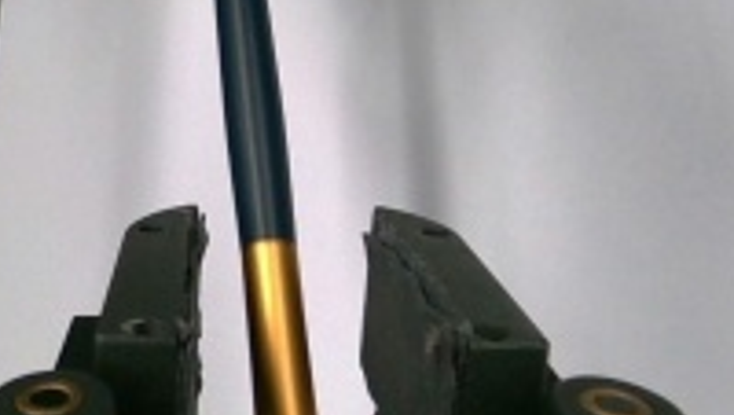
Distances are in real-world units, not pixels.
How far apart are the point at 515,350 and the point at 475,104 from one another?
141 millimetres

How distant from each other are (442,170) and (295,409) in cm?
12.8

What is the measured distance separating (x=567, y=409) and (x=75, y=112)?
168 millimetres

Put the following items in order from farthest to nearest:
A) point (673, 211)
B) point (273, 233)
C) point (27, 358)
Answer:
1. point (673, 211)
2. point (27, 358)
3. point (273, 233)

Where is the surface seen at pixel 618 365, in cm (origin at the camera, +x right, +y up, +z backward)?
(5.3, -3.5, -18.8)

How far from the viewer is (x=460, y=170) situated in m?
0.203

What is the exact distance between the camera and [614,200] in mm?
202

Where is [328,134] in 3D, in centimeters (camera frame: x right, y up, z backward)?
(-1.0, 1.9, -20.6)

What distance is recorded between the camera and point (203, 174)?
20.0cm

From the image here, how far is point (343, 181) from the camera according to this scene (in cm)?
20.1

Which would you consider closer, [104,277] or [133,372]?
[133,372]

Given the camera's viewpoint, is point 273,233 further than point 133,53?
No

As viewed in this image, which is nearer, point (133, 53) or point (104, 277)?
point (104, 277)

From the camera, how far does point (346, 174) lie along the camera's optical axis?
0.662 feet

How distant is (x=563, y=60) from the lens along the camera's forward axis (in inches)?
8.48

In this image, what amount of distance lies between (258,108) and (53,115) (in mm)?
132

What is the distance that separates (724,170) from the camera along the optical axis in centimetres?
20.6

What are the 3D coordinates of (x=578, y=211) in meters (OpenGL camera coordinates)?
(0.048, -0.001, -0.201)

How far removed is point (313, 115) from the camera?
0.207 metres

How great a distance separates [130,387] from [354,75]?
0.154 meters

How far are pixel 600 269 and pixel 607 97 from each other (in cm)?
4.5

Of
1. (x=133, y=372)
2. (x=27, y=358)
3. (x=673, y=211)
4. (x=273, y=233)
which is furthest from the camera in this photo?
(x=673, y=211)

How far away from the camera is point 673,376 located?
18.8 cm
